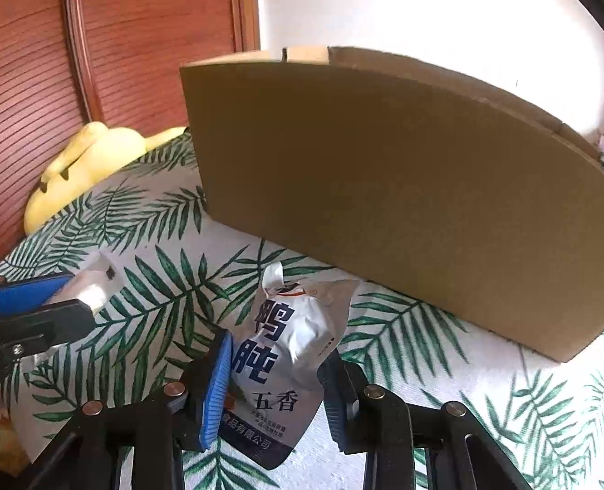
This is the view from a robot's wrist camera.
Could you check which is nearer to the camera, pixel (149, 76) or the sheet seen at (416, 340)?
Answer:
sheet seen at (416, 340)
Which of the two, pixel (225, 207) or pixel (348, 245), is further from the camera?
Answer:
pixel (225, 207)
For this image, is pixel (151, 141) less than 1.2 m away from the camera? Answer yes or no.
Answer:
yes
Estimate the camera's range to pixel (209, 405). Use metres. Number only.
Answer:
0.068
